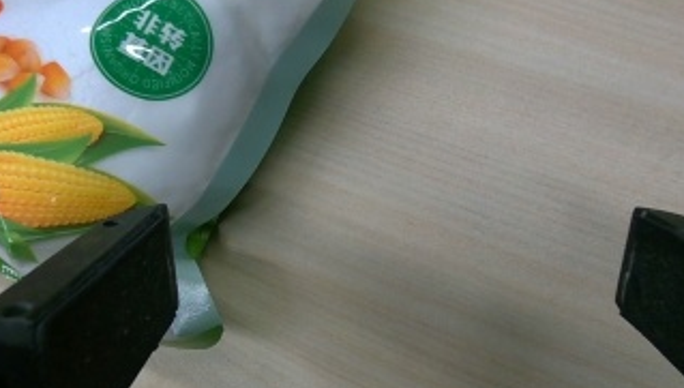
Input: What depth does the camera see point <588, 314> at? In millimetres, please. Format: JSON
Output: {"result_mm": 124}
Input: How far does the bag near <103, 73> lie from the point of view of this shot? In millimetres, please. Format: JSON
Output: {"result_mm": 101}
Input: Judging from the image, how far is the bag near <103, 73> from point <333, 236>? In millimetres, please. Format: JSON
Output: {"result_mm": 73}
